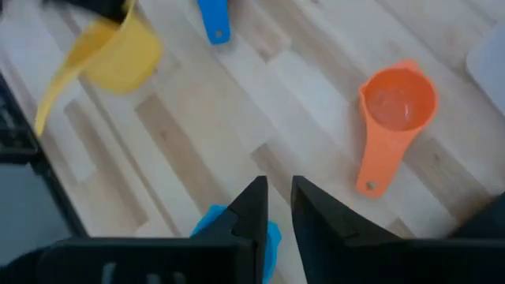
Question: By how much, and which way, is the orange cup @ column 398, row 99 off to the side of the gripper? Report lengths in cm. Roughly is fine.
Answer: Right by 15 centimetres

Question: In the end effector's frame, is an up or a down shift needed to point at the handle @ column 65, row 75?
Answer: Up

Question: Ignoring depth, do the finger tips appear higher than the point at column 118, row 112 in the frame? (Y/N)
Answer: N

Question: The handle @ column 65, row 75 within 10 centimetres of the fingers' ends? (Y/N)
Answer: N

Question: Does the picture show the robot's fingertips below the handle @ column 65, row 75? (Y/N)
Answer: Y

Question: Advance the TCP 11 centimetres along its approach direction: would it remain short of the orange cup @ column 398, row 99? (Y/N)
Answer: Y

